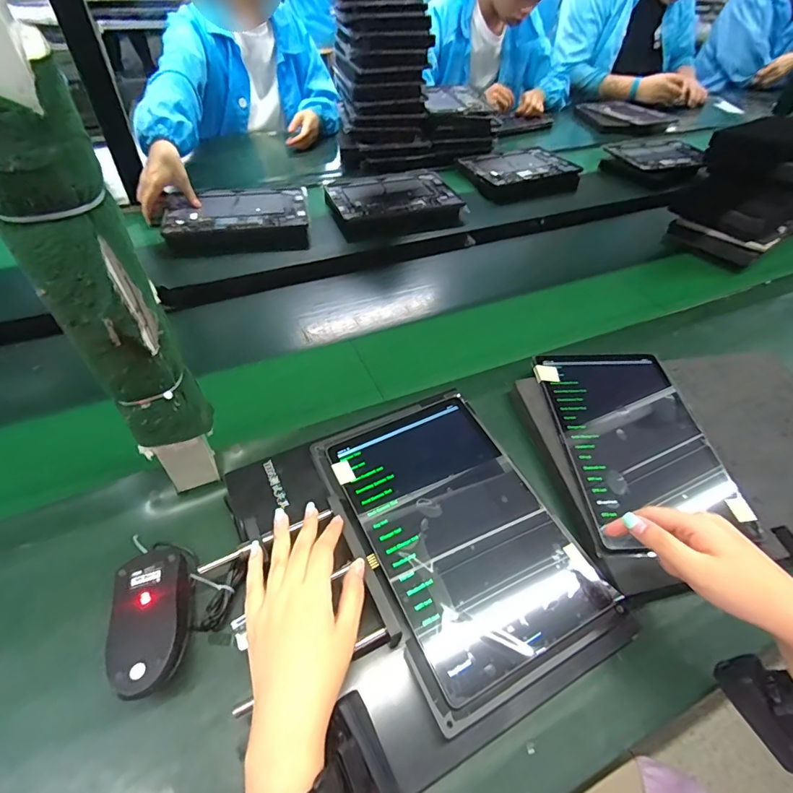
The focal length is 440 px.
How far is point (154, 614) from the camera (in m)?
0.340
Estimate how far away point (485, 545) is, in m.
0.414
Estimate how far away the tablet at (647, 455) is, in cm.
50.8
